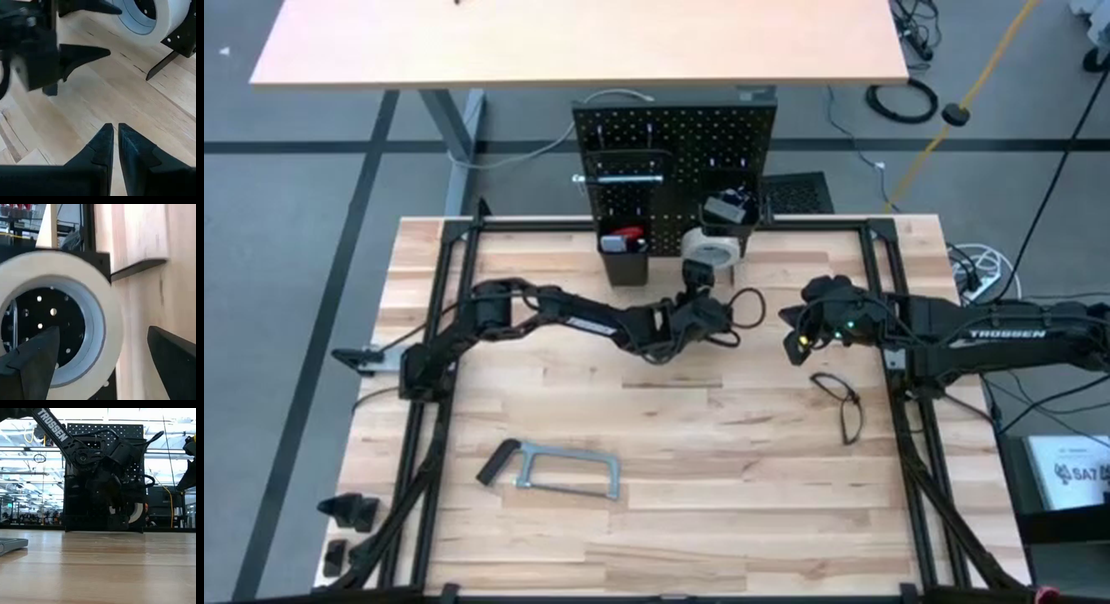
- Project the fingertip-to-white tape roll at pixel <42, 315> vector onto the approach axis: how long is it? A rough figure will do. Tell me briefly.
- 3 centimeters in the pointing direction.
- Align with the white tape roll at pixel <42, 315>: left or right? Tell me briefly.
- Left.
